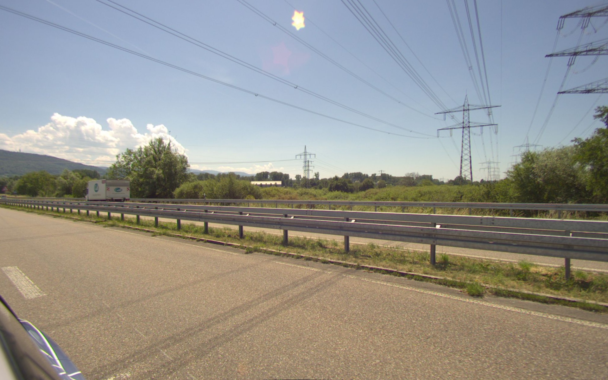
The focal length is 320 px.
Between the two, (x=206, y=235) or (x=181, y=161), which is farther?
(x=181, y=161)

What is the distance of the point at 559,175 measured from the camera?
99.5ft

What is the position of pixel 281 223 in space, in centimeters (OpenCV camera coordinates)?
(-48, 89, 839)

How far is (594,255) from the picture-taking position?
170 inches

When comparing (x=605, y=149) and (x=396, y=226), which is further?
(x=605, y=149)

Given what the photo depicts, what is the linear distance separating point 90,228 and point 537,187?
115 feet

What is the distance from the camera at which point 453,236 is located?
220 inches

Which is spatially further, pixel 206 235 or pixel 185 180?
pixel 185 180

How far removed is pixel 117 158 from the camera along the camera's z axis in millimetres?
73062

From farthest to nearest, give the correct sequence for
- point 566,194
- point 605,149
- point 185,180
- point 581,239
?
point 185,180 > point 566,194 > point 605,149 > point 581,239

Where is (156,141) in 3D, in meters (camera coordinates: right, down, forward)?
(-29.81, -9.67, 66.10)

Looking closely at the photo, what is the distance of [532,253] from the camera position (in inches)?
190

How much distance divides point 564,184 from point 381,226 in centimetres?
3233

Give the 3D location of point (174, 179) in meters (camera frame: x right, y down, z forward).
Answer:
(-25.97, -1.95, 65.74)

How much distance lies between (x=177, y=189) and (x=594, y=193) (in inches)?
2334

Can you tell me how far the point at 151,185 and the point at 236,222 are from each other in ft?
188

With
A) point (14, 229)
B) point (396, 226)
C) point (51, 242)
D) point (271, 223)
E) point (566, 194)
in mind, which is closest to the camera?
point (396, 226)

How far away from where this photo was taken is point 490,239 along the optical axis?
519cm

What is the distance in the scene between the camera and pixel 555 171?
28054 millimetres

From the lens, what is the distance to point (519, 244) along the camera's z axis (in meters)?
4.93

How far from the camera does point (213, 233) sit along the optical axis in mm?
11280

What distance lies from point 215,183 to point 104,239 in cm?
4130

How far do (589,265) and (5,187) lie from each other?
2605 inches
